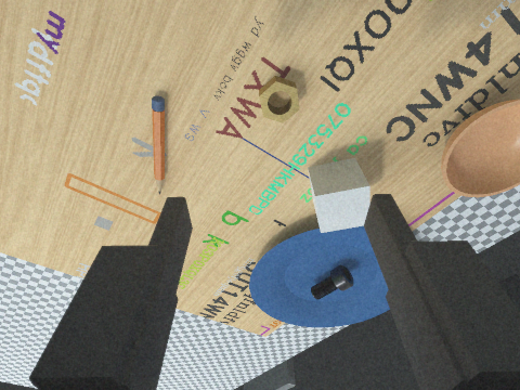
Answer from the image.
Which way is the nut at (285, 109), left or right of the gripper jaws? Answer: right
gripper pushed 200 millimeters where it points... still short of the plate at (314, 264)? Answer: no
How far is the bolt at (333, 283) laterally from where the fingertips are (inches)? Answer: right by 2.7 inches
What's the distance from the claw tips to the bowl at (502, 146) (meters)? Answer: roughly 0.217 meters
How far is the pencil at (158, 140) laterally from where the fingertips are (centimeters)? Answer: left by 8.5 centimeters
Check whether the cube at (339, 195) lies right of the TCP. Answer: yes
